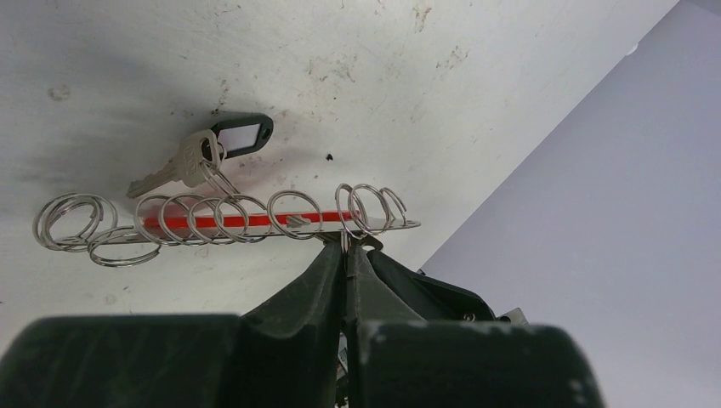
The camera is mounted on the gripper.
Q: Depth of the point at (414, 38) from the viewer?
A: It's 23.3 cm away.
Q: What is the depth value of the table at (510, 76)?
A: 37.7 cm.
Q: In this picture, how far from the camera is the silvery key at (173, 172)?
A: The silvery key at (173, 172) sits about 17.6 cm away.
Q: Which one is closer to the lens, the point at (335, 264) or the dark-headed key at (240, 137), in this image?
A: The closer one is the point at (335, 264).
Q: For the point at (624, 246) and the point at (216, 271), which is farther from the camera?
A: The point at (624, 246) is more distant.
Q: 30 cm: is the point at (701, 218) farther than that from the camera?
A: Yes
